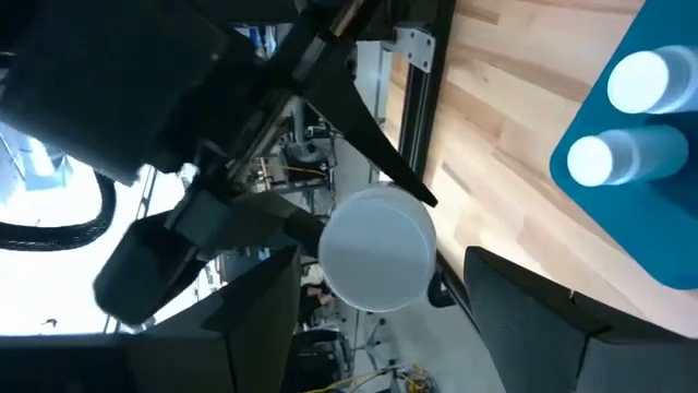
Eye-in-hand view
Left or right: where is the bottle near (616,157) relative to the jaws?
right
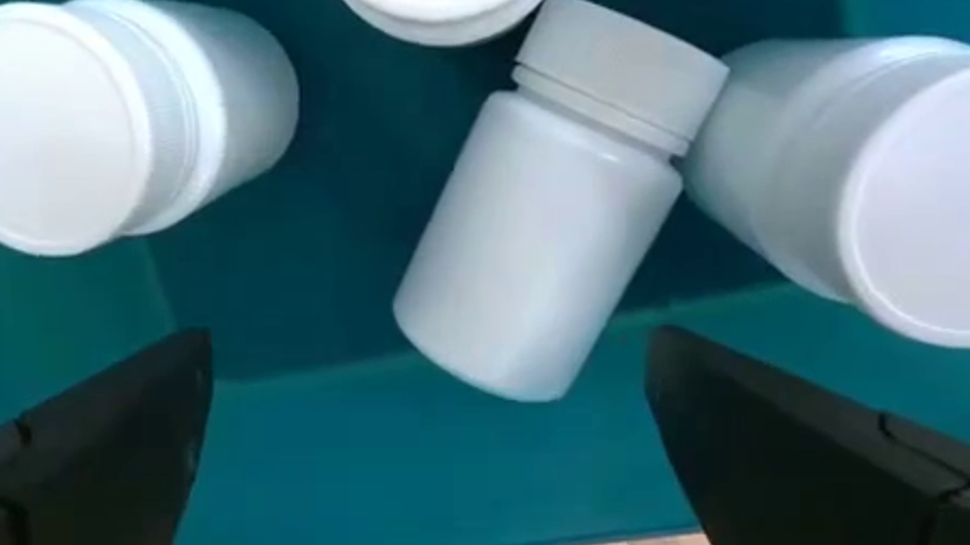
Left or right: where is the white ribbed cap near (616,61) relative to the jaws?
right
